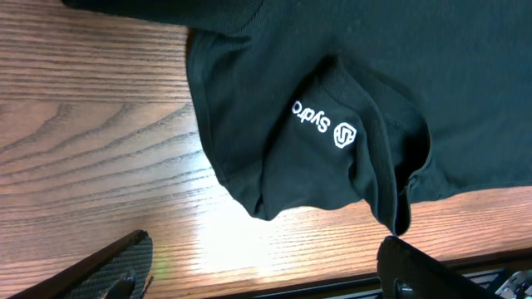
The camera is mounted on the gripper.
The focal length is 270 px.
to reach the small white sleeve logo at column 344, row 129 do the jaws go right? True or false?
True.

Distance the end effector must still advance to come level with the small white sleeve logo at column 344, row 129?
3.6 inches.

What vertical jog, in the end effector's frame, puts the fingertips in line with the small white sleeve logo at column 344, row 129?
0.3 inches up.

